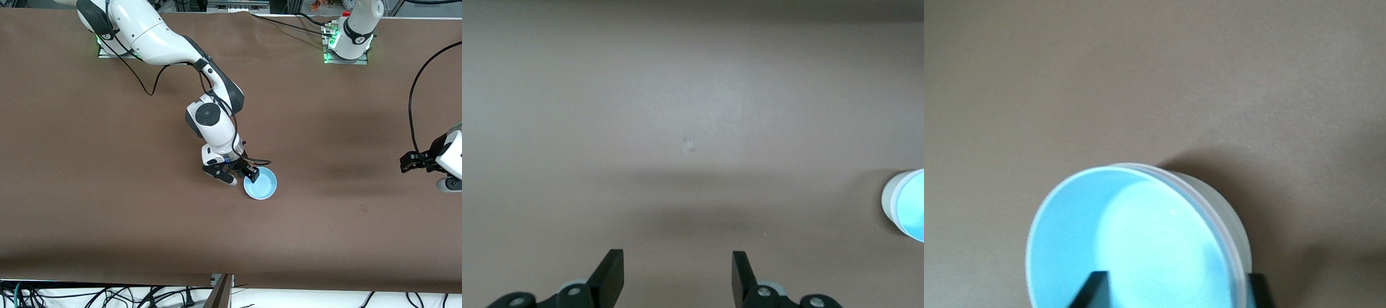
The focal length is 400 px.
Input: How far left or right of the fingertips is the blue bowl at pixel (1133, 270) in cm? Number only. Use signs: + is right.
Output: -3.1
